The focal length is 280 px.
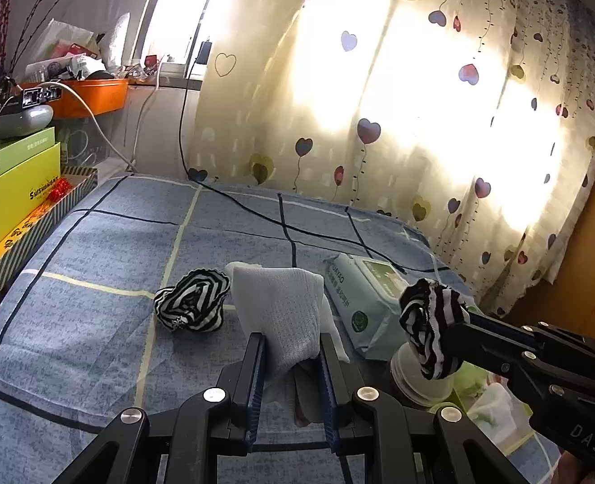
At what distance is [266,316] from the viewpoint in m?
0.11

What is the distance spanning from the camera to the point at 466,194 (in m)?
0.72

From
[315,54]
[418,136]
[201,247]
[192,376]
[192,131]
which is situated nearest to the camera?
[192,376]

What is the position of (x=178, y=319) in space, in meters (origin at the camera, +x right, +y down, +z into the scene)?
(-0.110, 0.070, 0.232)

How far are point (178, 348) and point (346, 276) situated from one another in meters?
0.21

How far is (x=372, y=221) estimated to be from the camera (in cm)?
63.3

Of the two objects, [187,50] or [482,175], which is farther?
[482,175]

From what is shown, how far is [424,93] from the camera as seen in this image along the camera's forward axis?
1.920ft

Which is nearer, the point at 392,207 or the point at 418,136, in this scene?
the point at 418,136

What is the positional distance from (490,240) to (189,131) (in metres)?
0.95

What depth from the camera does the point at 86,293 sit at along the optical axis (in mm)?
228

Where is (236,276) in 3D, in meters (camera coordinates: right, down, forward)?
(-0.029, 0.016, 0.127)

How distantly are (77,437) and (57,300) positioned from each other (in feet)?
0.50

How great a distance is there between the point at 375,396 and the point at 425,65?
760 millimetres

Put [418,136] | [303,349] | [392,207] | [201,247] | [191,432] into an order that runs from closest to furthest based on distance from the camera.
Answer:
1. [191,432]
2. [303,349]
3. [201,247]
4. [418,136]
5. [392,207]

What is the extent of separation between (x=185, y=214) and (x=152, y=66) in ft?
1.45

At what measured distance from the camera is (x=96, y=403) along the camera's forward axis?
5.73 inches

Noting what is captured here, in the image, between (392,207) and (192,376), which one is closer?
(192,376)

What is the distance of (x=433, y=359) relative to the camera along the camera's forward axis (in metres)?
0.13

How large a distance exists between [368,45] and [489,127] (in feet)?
1.26

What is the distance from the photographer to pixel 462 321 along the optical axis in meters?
0.12

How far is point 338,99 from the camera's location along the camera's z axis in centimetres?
57.8

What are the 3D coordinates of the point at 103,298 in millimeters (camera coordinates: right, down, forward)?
(-204, 54, 234)
